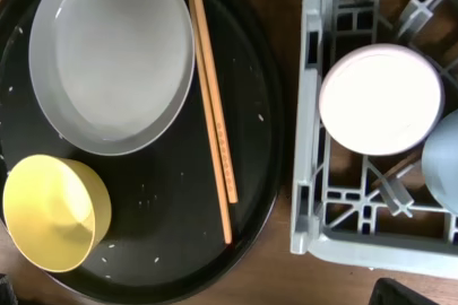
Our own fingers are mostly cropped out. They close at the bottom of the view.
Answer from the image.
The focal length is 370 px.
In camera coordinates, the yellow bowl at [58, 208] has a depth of 41.5 cm.
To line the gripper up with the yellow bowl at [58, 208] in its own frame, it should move 14.8 cm left and 14.9 cm down.
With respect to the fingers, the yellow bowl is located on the left.
